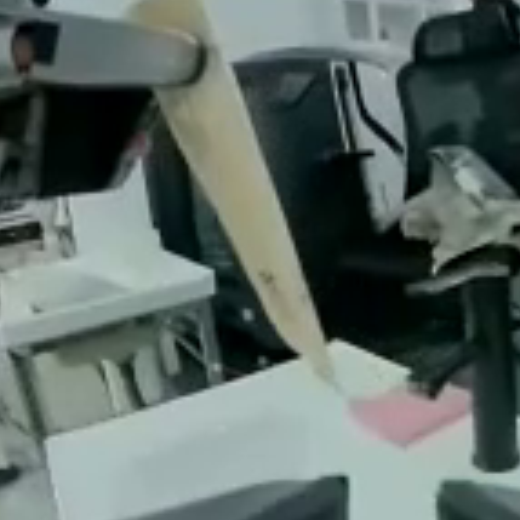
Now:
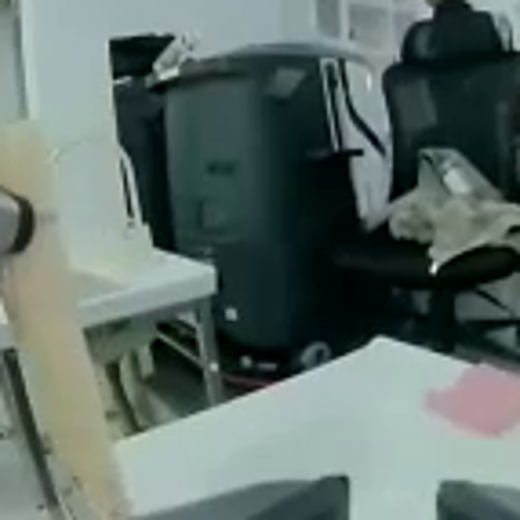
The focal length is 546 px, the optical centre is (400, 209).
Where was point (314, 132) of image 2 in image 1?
[325, 135]
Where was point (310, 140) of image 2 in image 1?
[321, 142]
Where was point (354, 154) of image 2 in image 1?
[366, 155]
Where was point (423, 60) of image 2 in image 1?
[432, 57]
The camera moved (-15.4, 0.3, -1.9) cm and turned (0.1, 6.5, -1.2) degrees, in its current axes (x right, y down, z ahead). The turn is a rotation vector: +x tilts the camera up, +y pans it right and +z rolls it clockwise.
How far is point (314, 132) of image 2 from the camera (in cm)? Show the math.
Same point in image 1: (325, 135)
Lens distortion: small
Corrected for the turn = (325, 135) rotated by (-0.1, -6.5, 1.2) degrees = (262, 132)
Disparity in x = 262 − 314 = -52 px
Pixels from centre = 262 − 400 = -138 px
Depth = (focal length × move right − pixels from centre × move ahead) / disparity = (546 × (-15.4) − (-138) × (-1.9)) / (-52) = (-8408.4 − 262.2) / (-52) = -8670.6 / (-52) = 166.7 cm
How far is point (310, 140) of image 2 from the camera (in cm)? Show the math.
Same point in image 1: (321, 142)
Lens distortion: small
Corrected for the turn = (321, 142) rotated by (-0.1, -6.5, 1.2) degrees = (258, 139)
Disparity in x = 258 − 310 = -52 px
Pixels from centre = 258 − 400 = -142 px
Depth = (focal length × move right − pixels from centre × move ahead) / disparity = (546 × (-15.4) − (-142) × (-1.9)) / (-52) = (-8408.4 − 269.8) / (-52) = -8678.2 / (-52) = 166.9 cm
